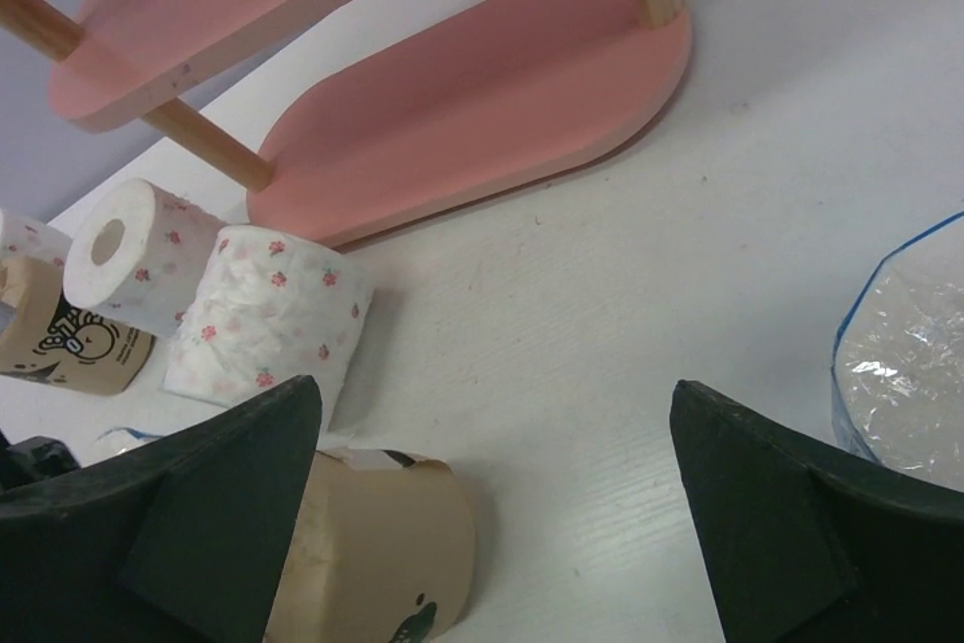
The white roll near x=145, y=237 right or left of gripper?
Left
Locate the pink board near x=512, y=93 first; is the white roll on its left or right side in the image?
Left
In this photo, which way must the pink board near x=512, y=93 travel vertically to reach the white roll: up or down?
Down
